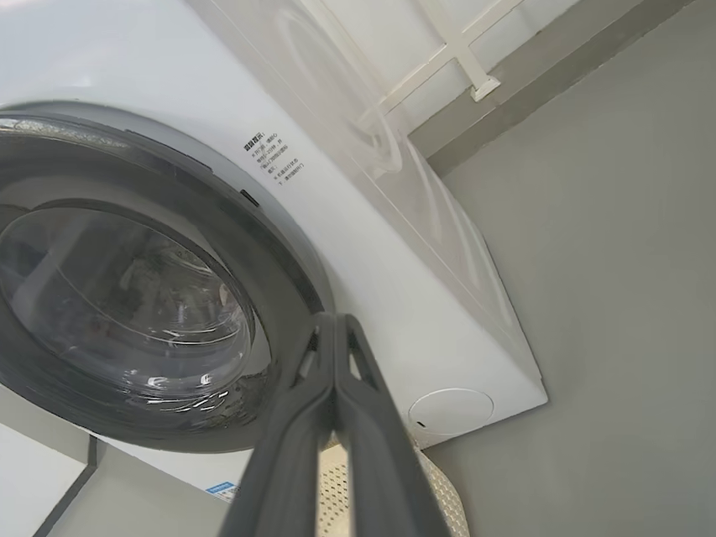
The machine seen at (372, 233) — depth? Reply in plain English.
37.7 cm.
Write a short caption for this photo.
Gripper facing a front-loading washer
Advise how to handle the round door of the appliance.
Grip it by the rim and swing it gently on its hinge rather than pushing on the glass.
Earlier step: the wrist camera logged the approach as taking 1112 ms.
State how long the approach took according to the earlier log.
1112 ms
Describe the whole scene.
A white front-loading washing machine with a round, dark-rimmed door stands on a grey floor, seen at a tilt. Dark gripper fingers reach in from the bottom edge, with a cream perforated object partly hidden behind them. Pale bars run along a ledge at the top.
